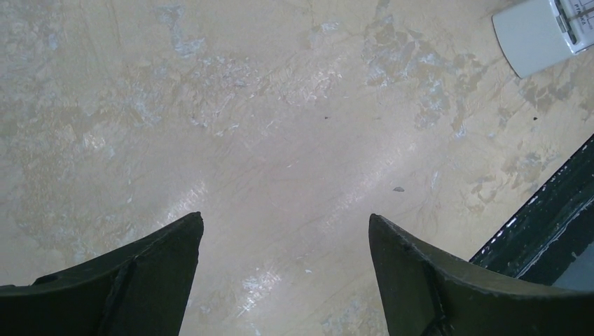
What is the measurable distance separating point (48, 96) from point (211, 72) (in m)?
0.158

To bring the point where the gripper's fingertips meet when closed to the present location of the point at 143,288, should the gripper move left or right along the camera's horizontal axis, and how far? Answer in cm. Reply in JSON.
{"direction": "left", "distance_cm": 4.0}

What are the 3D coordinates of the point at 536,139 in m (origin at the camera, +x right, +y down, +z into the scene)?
(0.325, -0.043, 0.411)

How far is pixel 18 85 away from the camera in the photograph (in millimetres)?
286

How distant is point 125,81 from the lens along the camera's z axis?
0.304 m

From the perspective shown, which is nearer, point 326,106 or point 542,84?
point 326,106

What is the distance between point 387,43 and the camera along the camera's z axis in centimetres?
36.1

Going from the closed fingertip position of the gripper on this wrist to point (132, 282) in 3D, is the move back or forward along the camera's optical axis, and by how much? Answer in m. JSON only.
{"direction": "back", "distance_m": 0.064}

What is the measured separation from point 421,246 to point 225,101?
0.901 feet

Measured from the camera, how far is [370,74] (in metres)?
0.358

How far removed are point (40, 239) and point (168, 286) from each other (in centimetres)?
28.1

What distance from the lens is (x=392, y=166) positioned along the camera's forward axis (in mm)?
368

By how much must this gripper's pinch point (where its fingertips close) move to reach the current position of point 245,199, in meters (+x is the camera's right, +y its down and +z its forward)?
(-0.054, 0.007, 0.185)

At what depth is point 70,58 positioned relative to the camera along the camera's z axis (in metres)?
0.294

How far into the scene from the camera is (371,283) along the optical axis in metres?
0.368

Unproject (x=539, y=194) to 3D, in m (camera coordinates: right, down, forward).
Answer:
(0.329, 0.034, 0.412)

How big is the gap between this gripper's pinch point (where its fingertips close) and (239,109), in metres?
0.211

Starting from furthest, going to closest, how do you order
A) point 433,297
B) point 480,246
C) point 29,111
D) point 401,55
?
point 480,246
point 401,55
point 29,111
point 433,297

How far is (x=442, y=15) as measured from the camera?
0.375 meters

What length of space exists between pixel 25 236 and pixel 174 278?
0.285 m

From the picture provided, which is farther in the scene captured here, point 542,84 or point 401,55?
point 542,84

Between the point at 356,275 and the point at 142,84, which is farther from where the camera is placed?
the point at 356,275

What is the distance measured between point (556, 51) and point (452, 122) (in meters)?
0.135

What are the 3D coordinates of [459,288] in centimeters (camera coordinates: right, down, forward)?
(3.5, 2.6, 6.7)

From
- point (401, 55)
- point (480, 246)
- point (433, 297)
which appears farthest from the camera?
point (480, 246)

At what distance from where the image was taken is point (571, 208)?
0.421 meters

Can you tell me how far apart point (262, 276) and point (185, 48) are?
0.857 ft
